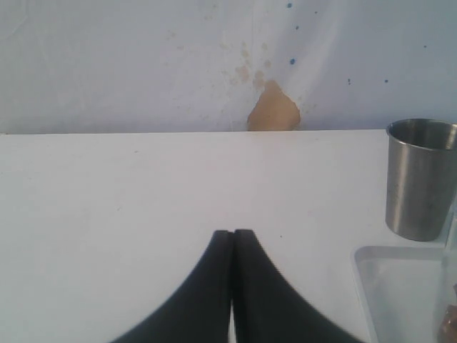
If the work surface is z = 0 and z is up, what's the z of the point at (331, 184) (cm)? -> About 0.0 cm.
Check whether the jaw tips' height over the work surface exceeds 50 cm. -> No.
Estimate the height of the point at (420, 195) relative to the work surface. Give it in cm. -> About 6.5 cm.
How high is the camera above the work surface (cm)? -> About 27.3 cm.
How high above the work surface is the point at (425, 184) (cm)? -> About 8.0 cm.
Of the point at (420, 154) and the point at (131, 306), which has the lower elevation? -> The point at (131, 306).
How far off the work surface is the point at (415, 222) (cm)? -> About 2.6 cm.
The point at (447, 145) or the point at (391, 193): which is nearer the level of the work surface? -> The point at (391, 193).
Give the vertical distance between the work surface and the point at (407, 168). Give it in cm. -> About 9.6 cm.
